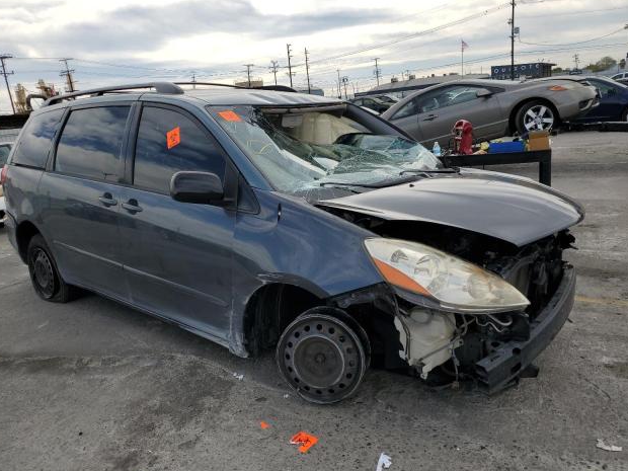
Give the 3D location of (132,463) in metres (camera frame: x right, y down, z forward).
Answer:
(-0.89, 1.12, 2.61)

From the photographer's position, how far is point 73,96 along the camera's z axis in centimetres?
461

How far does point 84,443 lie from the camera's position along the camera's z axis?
2796 millimetres

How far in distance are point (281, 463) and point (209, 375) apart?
1.05 meters

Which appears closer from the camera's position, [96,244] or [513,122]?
[96,244]

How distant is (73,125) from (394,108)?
764 cm

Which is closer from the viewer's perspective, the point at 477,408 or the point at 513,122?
the point at 477,408

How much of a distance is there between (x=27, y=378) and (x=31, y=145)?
2.22 m

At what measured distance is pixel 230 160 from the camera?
312cm

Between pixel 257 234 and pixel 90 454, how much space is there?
55.4 inches

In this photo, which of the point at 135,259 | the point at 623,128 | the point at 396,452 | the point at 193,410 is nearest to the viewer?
the point at 396,452

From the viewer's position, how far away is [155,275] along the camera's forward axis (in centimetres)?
355

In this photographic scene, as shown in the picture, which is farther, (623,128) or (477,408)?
(623,128)

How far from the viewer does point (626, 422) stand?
8.62 ft

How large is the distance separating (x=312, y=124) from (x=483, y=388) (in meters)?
2.25

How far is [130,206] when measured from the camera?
3598 millimetres

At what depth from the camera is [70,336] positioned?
4223 millimetres

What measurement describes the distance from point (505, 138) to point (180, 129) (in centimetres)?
1015

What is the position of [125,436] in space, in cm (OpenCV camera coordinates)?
(-100, 107, 283)

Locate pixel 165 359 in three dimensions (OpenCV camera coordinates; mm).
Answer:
(-1029, 857, 3695)

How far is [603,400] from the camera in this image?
283cm

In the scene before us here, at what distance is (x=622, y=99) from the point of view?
1367 cm

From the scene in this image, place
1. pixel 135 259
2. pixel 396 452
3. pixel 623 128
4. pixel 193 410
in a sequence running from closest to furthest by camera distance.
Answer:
pixel 396 452
pixel 193 410
pixel 135 259
pixel 623 128
